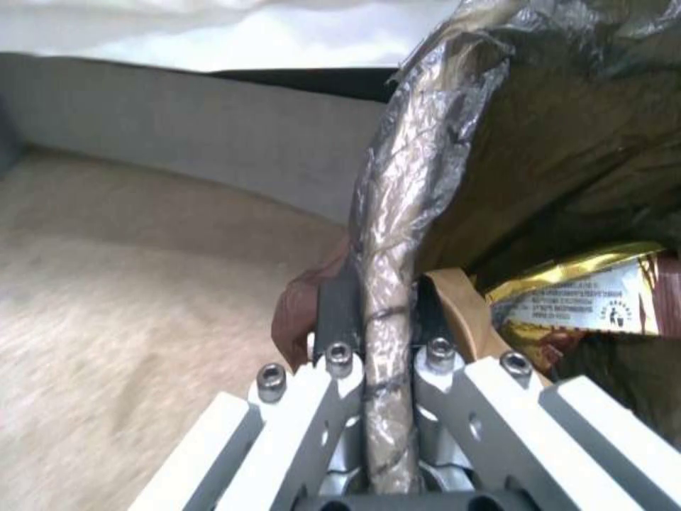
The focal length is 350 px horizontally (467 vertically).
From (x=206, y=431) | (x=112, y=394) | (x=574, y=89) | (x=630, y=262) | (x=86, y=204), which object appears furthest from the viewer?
(x=86, y=204)

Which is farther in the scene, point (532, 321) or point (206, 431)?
point (532, 321)

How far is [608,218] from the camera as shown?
0.174m

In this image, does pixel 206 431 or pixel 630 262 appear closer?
pixel 206 431

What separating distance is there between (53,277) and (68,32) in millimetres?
285

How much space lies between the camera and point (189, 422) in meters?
0.388

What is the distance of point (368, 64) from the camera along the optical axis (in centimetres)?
26.1

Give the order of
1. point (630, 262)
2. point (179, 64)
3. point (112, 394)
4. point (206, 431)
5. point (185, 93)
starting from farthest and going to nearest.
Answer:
point (185, 93) → point (112, 394) → point (179, 64) → point (630, 262) → point (206, 431)

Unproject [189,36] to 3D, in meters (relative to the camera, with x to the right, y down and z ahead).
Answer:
(-0.117, -0.130, 0.268)

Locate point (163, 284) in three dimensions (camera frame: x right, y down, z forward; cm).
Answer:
(-24.1, 2.7, 47.4)

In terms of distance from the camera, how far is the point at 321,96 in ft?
1.339

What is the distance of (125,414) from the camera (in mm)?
385

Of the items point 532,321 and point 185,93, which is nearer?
point 532,321

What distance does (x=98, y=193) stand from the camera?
54.4cm

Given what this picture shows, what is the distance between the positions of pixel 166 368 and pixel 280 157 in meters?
0.248

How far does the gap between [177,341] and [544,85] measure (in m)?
0.434

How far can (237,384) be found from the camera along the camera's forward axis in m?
0.415

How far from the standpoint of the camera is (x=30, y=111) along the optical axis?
0.509m

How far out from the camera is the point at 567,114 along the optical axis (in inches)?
5.45

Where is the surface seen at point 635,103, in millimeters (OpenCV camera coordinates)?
(114, -45, 131)

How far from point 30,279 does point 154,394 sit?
228 millimetres

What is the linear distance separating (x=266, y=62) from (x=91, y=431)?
34.9 cm

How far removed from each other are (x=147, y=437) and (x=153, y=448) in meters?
0.012
